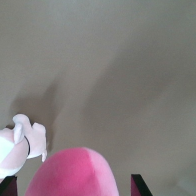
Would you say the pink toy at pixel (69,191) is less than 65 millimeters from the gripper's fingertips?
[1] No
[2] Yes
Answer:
[1] No
